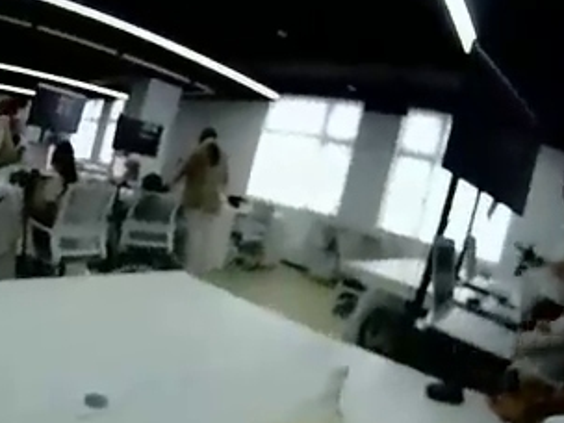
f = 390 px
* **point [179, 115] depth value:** 6.463 meters
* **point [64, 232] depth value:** 2.336 meters
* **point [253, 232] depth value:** 4.733 meters
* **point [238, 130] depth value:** 5.893 meters
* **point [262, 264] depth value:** 4.893 meters
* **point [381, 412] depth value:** 0.664 meters
